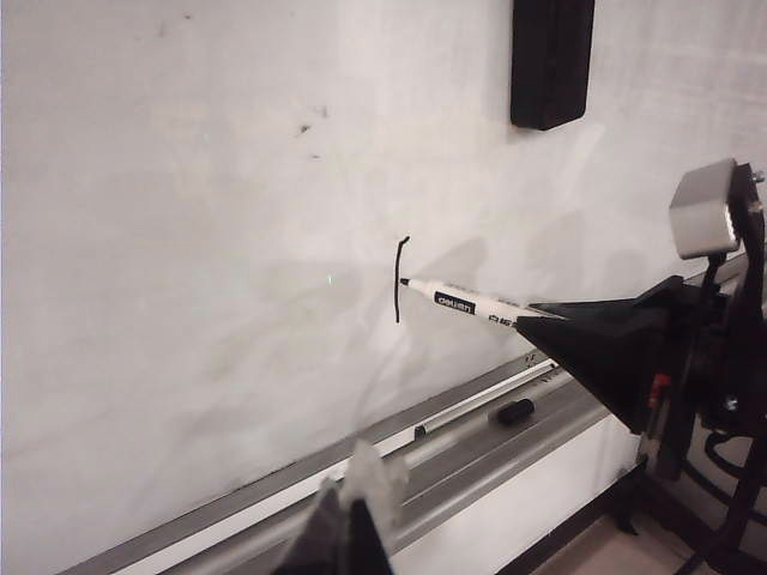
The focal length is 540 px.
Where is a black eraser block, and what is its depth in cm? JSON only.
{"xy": [553, 29], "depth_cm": 33.7}
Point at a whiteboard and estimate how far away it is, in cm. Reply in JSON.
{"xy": [222, 164], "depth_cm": 26.9}
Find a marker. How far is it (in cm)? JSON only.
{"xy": [501, 312], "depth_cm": 32.7}
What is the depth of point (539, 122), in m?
0.367
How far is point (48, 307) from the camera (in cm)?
24.7
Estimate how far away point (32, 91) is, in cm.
21.2
